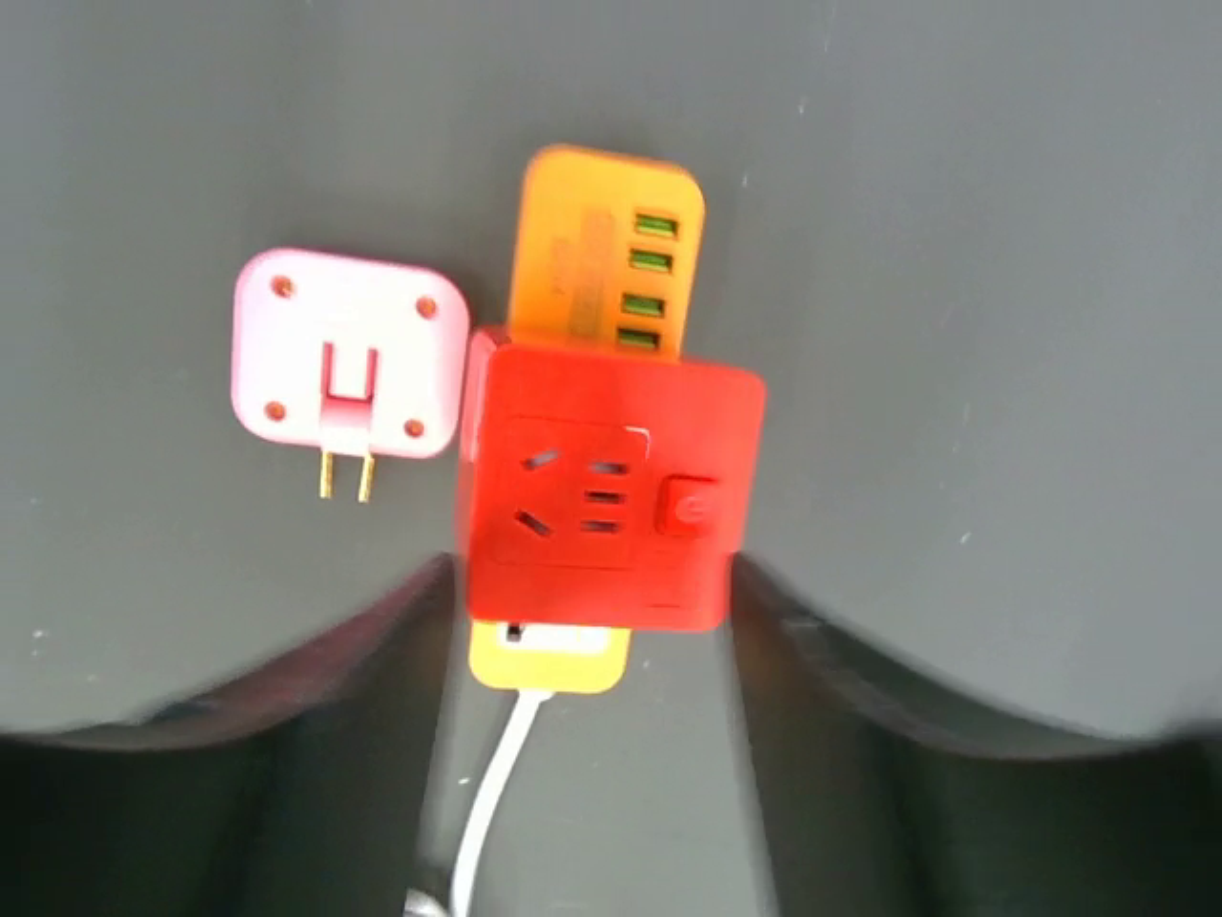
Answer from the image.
Does the plug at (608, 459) span less than 0.04 metres in width?
a) Yes
b) No
b
Moving the pink adapter toward the plug: is that a move to the left or to the right in this view?
a) right
b) left
a
